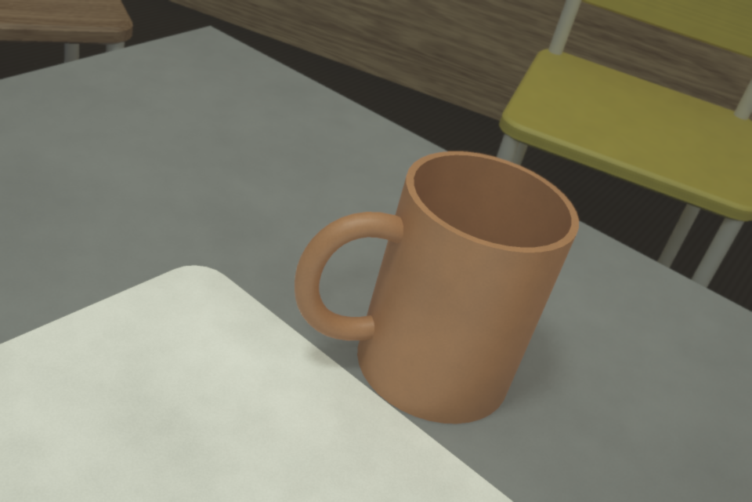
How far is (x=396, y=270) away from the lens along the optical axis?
0.336 m

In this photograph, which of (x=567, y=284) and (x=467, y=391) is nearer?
(x=467, y=391)

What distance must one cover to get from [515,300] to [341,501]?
0.321 feet

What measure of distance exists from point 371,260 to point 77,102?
0.205m

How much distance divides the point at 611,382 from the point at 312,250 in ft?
0.552

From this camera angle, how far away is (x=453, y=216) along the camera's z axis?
1.235ft

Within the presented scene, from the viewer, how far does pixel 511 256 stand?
1.010 feet

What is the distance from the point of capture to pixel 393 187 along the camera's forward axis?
505 mm

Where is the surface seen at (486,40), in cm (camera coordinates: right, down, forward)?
(30.9, -59.0, 241.1)

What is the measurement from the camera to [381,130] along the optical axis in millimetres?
559

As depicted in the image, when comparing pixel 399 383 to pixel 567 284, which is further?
pixel 567 284

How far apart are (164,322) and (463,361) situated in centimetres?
13.0

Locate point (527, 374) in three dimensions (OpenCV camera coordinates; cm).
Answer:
(7.0, 5.7, 39.6)

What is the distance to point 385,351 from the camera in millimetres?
352

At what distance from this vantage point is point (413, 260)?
0.325 metres

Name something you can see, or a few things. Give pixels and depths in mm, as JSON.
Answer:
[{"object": "mug", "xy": [449, 283], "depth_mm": 319}]

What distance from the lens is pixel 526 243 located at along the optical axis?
369mm

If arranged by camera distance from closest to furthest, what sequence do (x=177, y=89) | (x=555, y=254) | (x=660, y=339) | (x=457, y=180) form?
1. (x=555, y=254)
2. (x=457, y=180)
3. (x=660, y=339)
4. (x=177, y=89)
